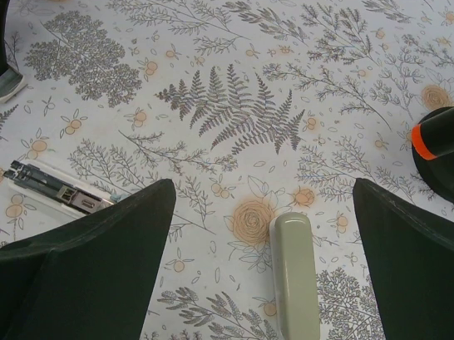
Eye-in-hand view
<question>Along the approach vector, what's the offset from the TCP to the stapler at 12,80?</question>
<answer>approximately 16.2 cm</answer>
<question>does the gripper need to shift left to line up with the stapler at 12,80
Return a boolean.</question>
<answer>true</answer>
